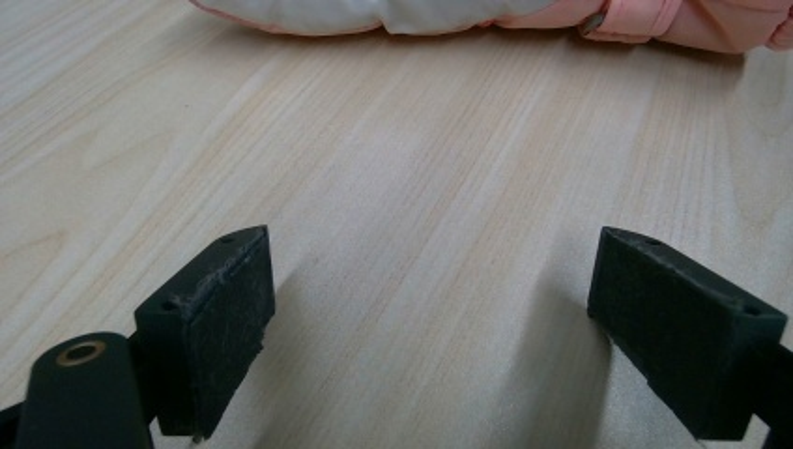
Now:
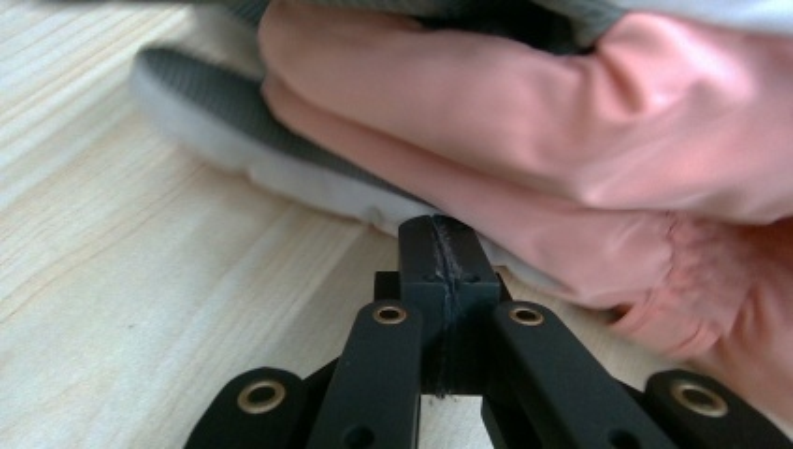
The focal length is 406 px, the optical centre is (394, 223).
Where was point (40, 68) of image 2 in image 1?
out of view
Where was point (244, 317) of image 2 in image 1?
[270, 96]
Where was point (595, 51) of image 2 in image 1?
out of view
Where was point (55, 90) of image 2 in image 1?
out of view
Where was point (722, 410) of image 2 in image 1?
on the gripper
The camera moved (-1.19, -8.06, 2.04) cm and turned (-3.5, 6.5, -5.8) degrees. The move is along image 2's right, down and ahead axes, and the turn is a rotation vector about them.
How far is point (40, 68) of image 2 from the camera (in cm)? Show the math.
In image 1: out of view, so can't triangulate
Estimated depth: about 13.0 cm
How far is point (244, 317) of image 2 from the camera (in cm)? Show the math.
In image 1: (270, 96)
Lens distortion: small
With the camera's turn undone = (270, 96) rotated by (3.5, -6.5, 5.8) degrees = (230, 47)
Shift in y = 47 - 317 = -270 px
Pixels from centre = 47 - 223 = -176 px
Depth = (focal length * move down - pixels from centre * move ahead) / shift = (406 * (-8.06) - (-176) * 2.04) / (-270) = (-3272.36 - (-359.04)) / (-270) = -2913.32 / (-270) = 10.8 cm
